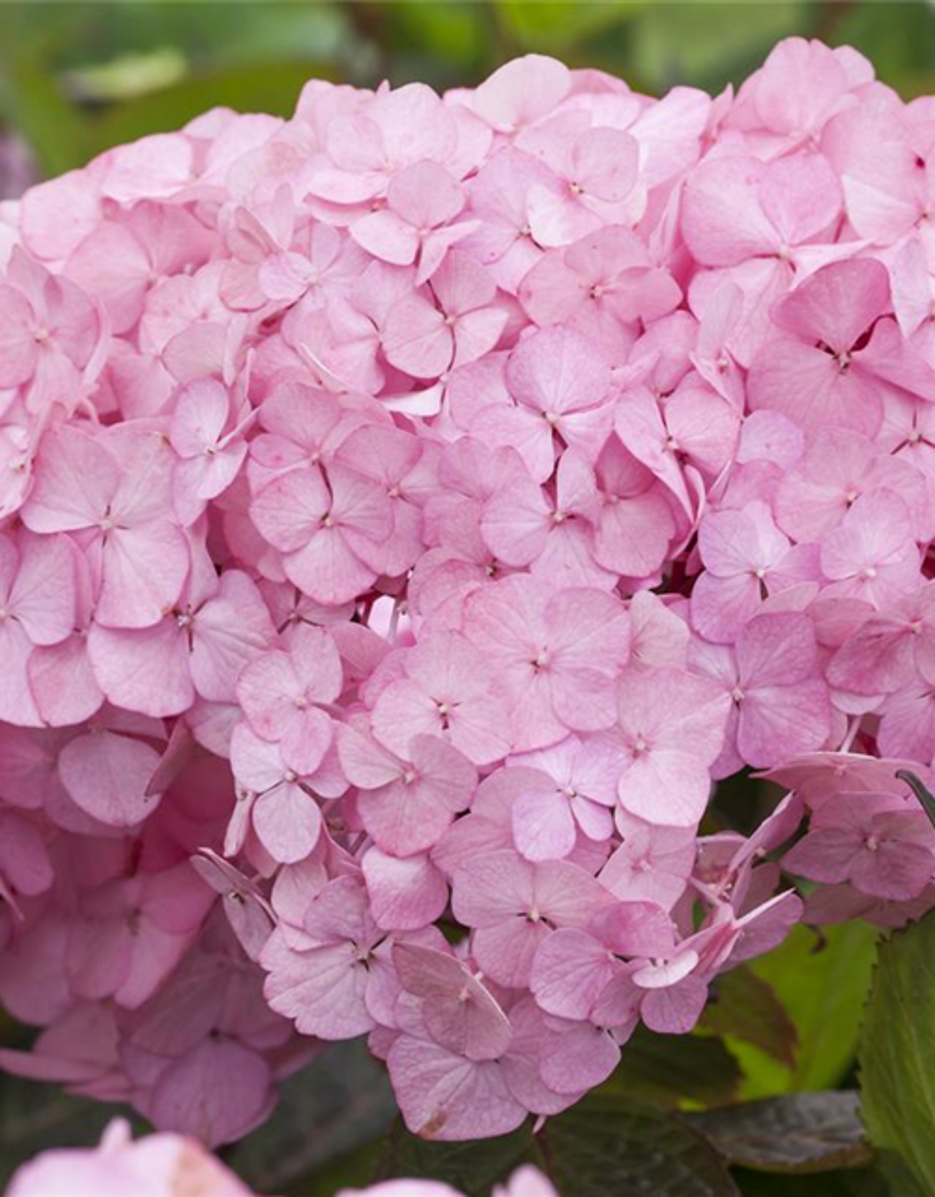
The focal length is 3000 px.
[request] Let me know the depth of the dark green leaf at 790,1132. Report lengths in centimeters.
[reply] 64.5cm
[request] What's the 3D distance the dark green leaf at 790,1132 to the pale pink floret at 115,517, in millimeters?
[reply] 206mm
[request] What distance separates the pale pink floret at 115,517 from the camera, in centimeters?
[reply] 56.1cm
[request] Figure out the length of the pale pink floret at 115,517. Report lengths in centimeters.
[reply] 3.9cm
